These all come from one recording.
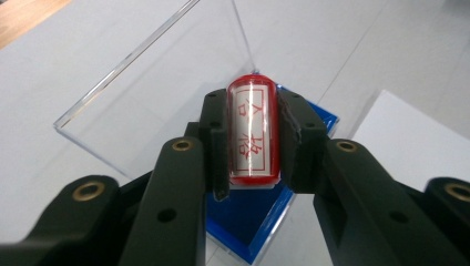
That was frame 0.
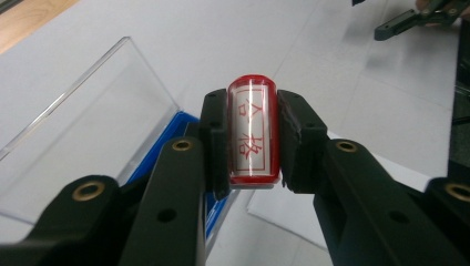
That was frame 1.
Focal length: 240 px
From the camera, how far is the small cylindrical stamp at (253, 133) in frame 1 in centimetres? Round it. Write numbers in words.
ten centimetres

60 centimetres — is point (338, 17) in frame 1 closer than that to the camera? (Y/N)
Y

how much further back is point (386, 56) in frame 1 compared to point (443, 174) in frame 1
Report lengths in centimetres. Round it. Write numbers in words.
eight centimetres

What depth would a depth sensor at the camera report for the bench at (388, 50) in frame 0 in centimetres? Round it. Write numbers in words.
twenty-five centimetres

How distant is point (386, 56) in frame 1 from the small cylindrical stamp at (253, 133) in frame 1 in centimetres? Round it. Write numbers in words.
thirty-one centimetres

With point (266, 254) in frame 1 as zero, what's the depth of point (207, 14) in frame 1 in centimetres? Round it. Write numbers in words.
fourteen centimetres

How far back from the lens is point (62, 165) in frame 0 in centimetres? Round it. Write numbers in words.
twenty centimetres

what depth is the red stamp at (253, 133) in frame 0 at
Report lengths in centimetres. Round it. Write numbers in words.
ten centimetres

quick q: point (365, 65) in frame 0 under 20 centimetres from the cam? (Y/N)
N

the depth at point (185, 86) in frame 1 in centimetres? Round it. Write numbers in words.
twenty-seven centimetres

